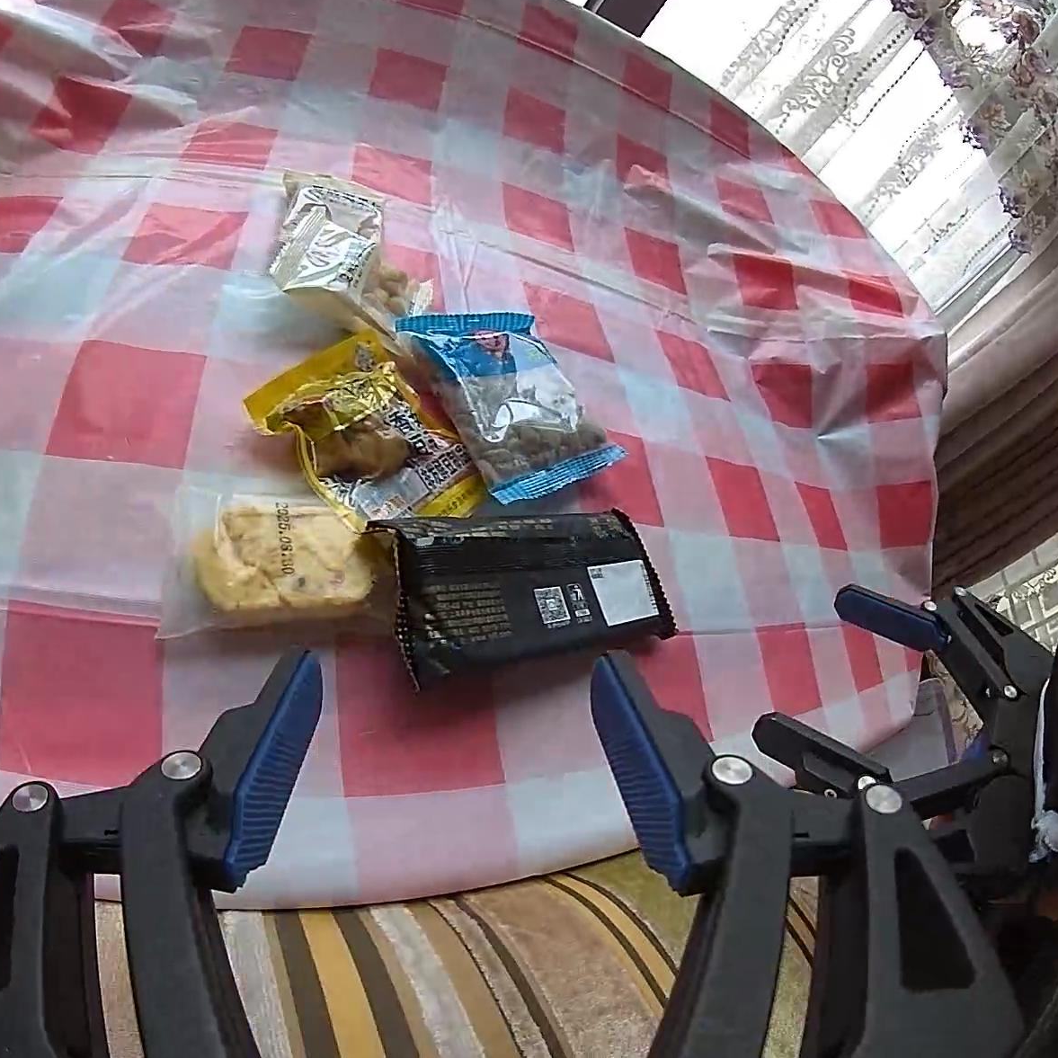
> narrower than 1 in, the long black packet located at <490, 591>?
no
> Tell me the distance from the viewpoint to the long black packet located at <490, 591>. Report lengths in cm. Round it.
18 cm
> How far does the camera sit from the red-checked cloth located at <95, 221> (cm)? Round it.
21 cm
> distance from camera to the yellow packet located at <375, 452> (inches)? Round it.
8 in
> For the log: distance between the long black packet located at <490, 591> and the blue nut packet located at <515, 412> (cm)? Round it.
9 cm
